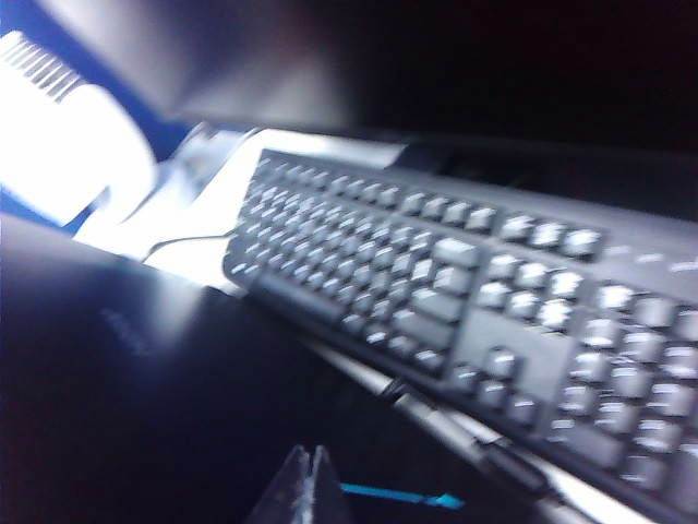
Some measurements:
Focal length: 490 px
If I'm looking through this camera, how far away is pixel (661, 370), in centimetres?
23.1 cm
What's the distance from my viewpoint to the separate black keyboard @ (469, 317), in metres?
0.297 m
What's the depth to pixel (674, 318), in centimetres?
23.4 cm
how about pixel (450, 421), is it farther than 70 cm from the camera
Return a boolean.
false
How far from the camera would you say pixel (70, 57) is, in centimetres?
56.0 cm
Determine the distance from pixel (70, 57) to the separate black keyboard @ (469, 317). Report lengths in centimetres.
53.8 cm
